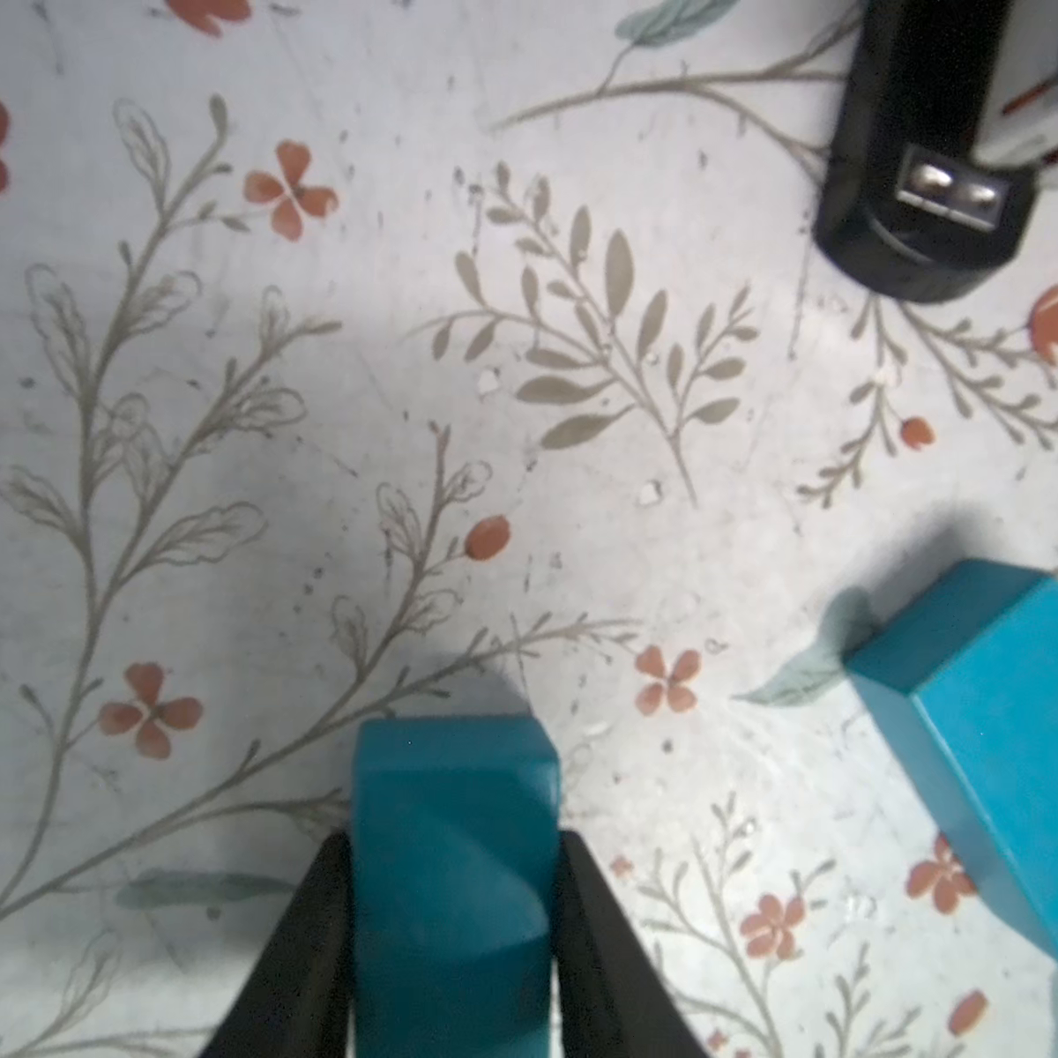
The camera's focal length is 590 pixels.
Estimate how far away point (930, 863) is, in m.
0.11
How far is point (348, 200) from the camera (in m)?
0.09
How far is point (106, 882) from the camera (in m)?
0.09
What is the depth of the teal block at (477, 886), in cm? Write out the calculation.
Actual size ≈ 2.8 cm
Endpoints: (353, 886), (552, 886)
Size in the image = 552 - 353 = 199 px
Depth = focal length · actual size / size in the image = 590 · 2.8 / 199 = 8.3 cm
